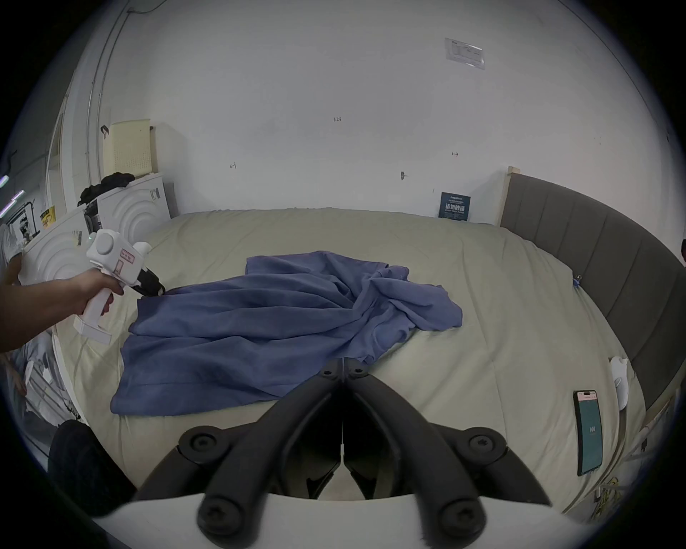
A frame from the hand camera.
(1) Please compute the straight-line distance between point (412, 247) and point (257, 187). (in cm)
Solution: 98.6 centimetres
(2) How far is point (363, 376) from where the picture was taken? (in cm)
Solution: 8.7 centimetres
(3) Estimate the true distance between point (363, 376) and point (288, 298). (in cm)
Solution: 27.2 centimetres
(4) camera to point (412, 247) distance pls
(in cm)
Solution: 58.3 centimetres
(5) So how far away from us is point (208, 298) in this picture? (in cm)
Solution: 32.1 centimetres
